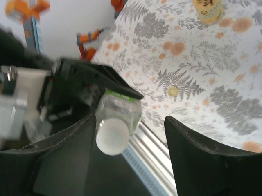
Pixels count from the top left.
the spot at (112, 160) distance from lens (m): 0.569
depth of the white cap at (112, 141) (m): 0.156
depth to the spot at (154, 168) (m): 0.471
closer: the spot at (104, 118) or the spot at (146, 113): spot at (104, 118)
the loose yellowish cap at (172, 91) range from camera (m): 0.489
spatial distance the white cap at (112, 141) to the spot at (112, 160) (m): 0.454
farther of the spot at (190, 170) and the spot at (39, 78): spot at (39, 78)
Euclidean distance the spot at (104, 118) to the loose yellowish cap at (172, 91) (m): 0.341
